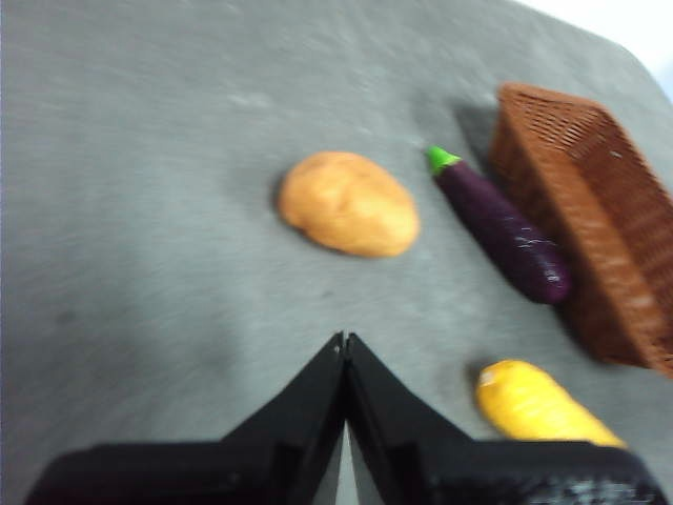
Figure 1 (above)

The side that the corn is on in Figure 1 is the right.
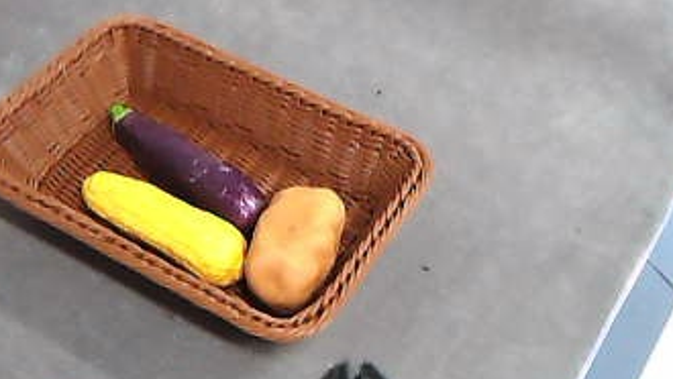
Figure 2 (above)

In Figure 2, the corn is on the left.
